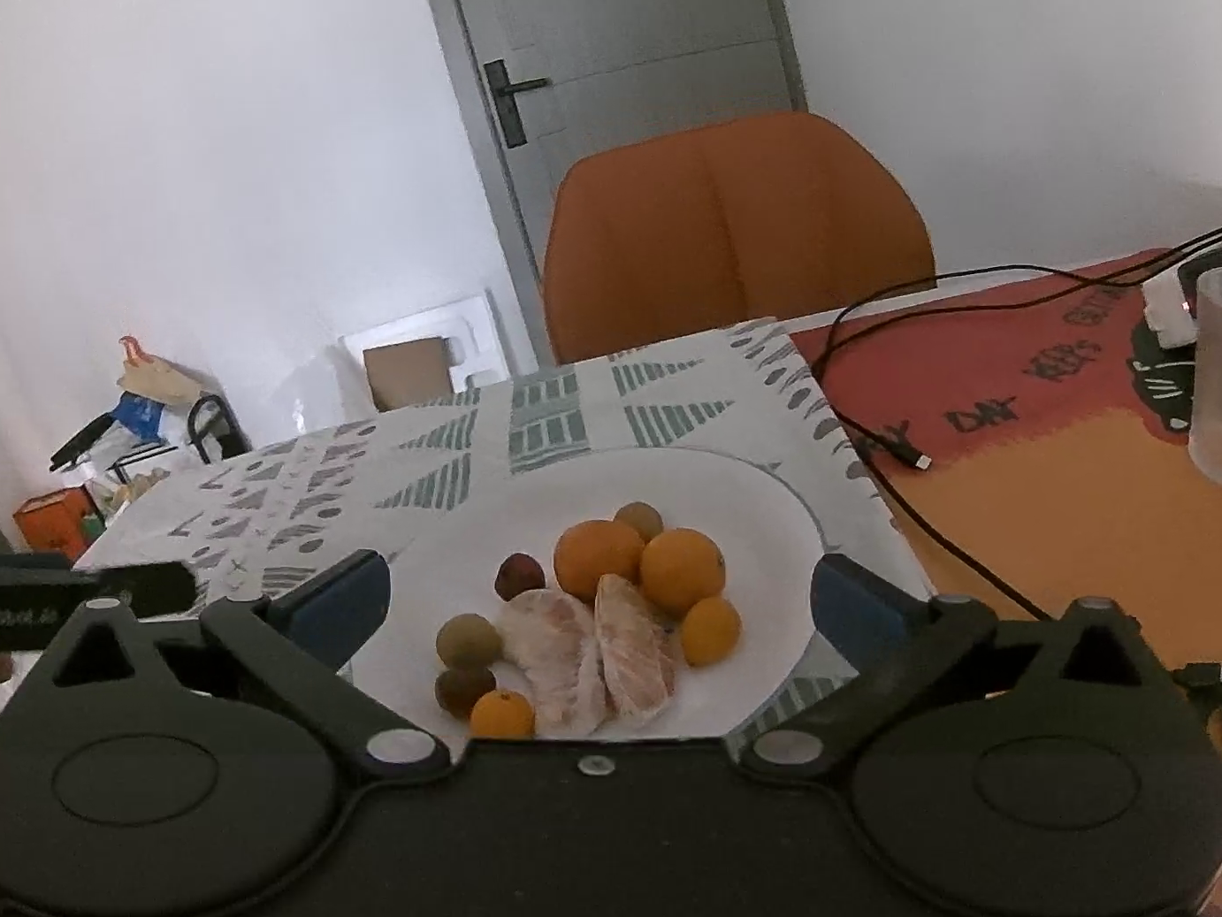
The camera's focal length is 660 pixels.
Query: If the photo were cut vertically halfway between the small round orange fruit near (x=683, y=566) and the kiwi near (x=467, y=642), would the small round orange fruit near (x=683, y=566) be on the right or left piece?
Result: Right
Query: If I flick the patterned cloth near (x=265, y=518) sideways toward whichever left-or-right border of the image is farthest, does it go left or right?
Result: Right
Query: Which way should I push the kiwi near (x=467, y=642) to get it closer to the small round orange fruit near (x=683, y=566): right or left, from the camera's view?
Result: Right
Query: Moving the patterned cloth near (x=265, y=518) which way, left or right, would make it more off-centre in the picture?
Result: Left
